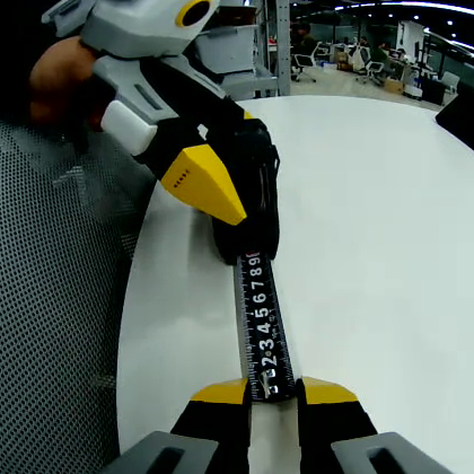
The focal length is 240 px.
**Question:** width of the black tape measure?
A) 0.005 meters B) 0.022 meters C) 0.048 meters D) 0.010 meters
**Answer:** B

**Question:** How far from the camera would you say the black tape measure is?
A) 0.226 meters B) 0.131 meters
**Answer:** B

